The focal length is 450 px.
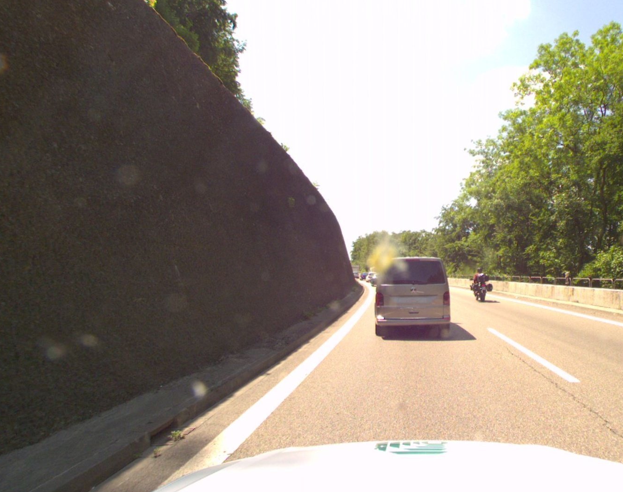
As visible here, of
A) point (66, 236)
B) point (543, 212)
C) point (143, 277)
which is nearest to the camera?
point (66, 236)

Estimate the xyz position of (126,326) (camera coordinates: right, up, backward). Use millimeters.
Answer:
(-2080, -952, -5847)

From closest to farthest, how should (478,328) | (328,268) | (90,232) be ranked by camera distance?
(90,232), (478,328), (328,268)

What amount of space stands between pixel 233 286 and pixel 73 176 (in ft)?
12.9

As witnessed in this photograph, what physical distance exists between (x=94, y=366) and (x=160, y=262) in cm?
217

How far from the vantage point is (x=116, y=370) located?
5404mm

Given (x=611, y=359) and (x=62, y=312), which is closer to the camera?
(x=62, y=312)

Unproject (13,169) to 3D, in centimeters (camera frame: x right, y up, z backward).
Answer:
(-277, 71, -512)

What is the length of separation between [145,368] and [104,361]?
747mm

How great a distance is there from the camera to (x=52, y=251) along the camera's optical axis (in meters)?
5.20

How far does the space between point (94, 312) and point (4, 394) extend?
137 cm

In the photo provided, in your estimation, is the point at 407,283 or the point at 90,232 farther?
the point at 407,283

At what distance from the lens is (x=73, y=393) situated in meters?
4.81

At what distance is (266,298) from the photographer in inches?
437

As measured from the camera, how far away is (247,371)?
22.9 feet

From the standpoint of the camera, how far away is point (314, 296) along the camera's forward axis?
16.6 m

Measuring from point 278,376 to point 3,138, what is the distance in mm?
4222

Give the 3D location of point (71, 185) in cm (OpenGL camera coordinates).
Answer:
(-260, 66, -583)

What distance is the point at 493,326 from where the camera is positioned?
1178cm

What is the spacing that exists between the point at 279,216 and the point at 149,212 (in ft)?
26.6

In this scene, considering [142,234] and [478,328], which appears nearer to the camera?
[142,234]

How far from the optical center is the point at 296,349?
31.4ft

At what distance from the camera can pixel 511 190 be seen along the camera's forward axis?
41.4 metres
